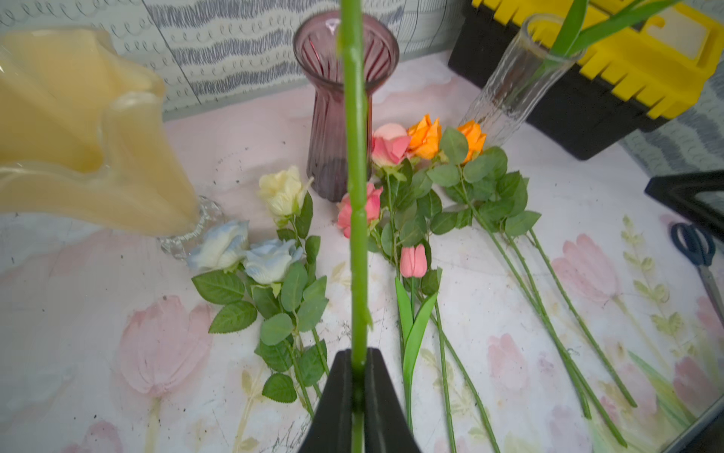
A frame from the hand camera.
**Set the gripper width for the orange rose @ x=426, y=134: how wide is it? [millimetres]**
Something like 49mm.

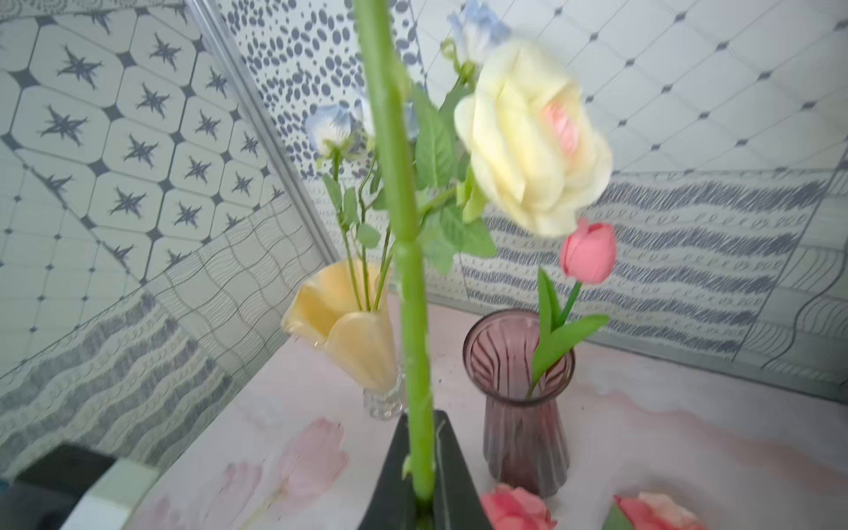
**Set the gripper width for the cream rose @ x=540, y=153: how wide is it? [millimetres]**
Something like 85mm.

